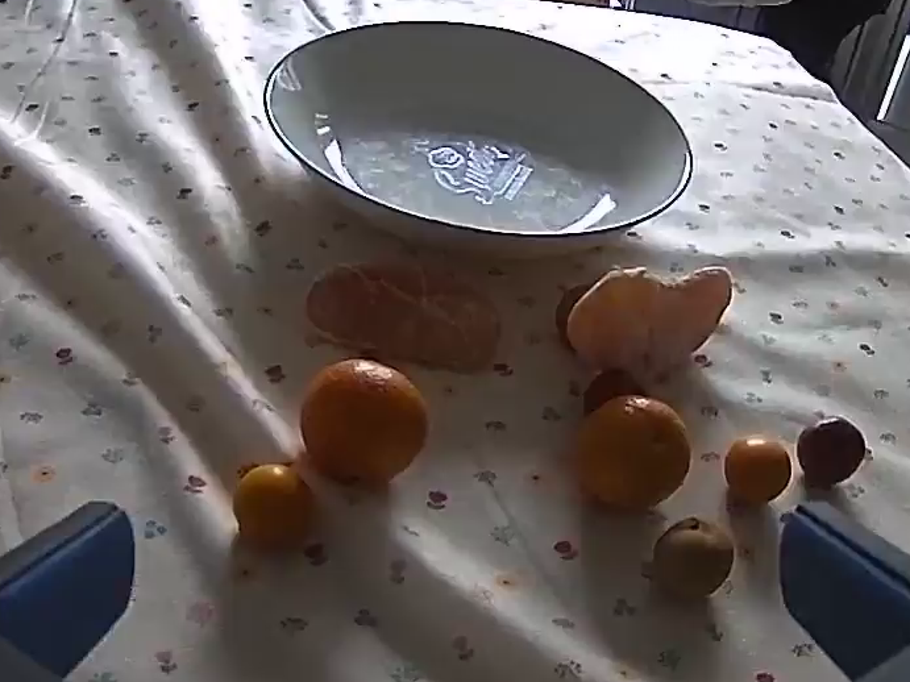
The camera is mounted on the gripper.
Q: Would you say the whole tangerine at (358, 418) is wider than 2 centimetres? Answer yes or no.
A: Yes.
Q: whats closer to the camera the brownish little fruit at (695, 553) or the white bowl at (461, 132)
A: The brownish little fruit is the nearer one.
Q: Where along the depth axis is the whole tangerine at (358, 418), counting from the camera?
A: Somewhere near 30.5 centimetres.
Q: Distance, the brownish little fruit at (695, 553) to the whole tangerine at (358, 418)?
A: Around 11.6 centimetres, point to point.
